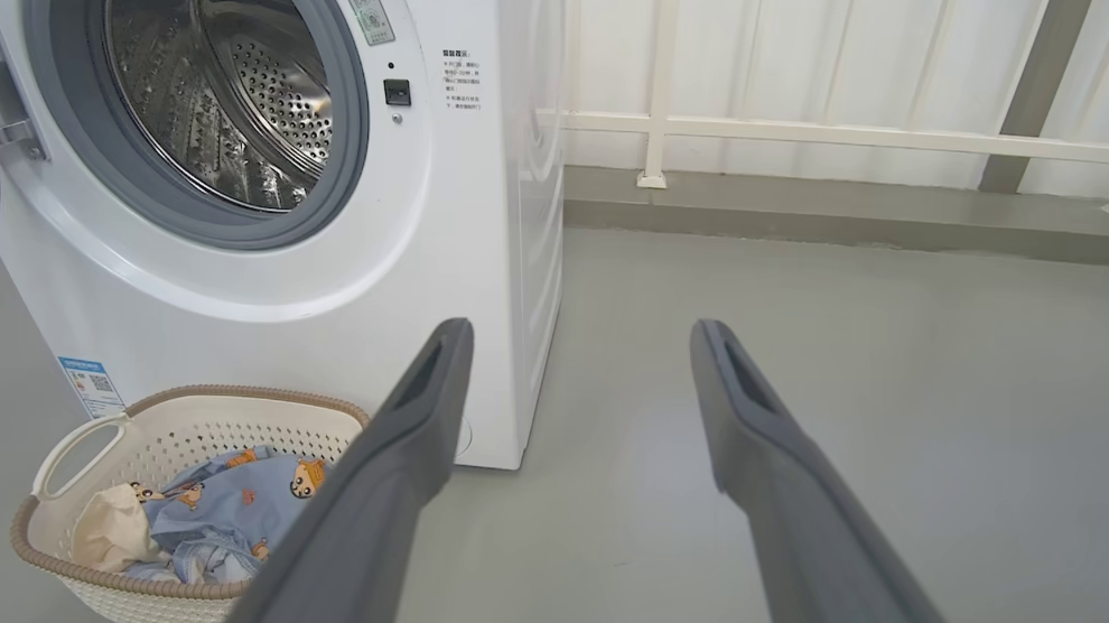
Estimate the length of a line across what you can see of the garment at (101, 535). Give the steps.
True size: about 6.9 cm
Opposite edges: (72, 545), (147, 520)
Size in pixels = sqrt((147 - 72)^2 + (545 - 520)^2) = 79 px
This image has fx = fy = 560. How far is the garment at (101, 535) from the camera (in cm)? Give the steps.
Depth = focal length * true size / size in pixels = 560 * 6.9 / 79 = 48.9 cm
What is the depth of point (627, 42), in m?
1.249
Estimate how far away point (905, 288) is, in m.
1.079
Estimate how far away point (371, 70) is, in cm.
46.1
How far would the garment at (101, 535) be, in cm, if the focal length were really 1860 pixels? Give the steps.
Depth = focal length * true size / size in pixels = 1860 * 6.9 / 79 = 162.5 cm
